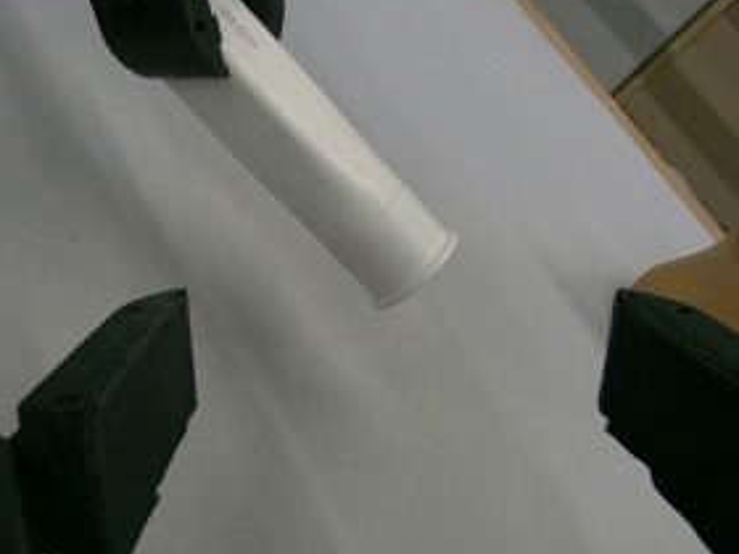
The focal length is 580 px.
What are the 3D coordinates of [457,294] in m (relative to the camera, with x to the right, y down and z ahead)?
(0.034, 0.007, 0.222)

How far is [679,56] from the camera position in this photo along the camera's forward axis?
4.217 feet

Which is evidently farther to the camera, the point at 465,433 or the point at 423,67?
the point at 423,67

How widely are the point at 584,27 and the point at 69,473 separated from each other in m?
1.561

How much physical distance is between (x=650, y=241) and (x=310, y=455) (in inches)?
10.47

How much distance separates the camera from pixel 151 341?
7.7 centimetres

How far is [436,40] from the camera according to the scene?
0.338 m

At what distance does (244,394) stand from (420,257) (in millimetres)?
62

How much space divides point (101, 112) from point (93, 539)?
15.3cm

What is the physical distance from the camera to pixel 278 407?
0.511 ft

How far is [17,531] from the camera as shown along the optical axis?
0.049 m

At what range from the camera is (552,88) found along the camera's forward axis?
0.389m

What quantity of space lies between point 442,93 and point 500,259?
108mm

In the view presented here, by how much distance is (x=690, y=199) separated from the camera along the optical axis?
0.469 meters

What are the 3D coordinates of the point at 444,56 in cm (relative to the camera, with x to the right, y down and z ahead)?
(4.3, -12.6, 33.2)

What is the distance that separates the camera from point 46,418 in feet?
0.199

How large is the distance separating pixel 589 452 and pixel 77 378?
193 millimetres

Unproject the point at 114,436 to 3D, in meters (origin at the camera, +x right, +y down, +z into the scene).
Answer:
(-0.030, 0.019, 0.066)

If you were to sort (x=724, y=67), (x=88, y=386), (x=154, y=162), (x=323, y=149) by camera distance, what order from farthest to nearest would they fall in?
(x=724, y=67), (x=154, y=162), (x=323, y=149), (x=88, y=386)

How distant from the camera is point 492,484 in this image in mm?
180

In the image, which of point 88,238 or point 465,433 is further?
point 465,433

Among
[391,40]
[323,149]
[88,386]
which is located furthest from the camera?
[391,40]
